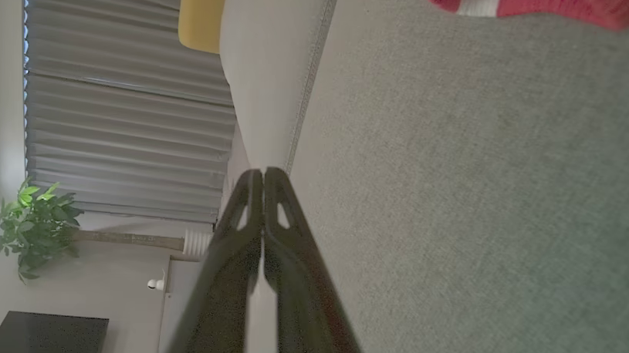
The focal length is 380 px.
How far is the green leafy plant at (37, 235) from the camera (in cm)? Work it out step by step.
Actual span ≈ 79.6 cm
Edge pixels: (34, 278), (41, 190)
Apparent span = sqrt((41 - 34)^2 + (278 - 190)^2) = 88 px
Depth = focal length * actual span / apparent span = 380 * 79.6 / 88 = 343.7 cm
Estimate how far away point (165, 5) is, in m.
3.457
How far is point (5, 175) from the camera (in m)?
3.794
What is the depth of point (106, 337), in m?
2.698
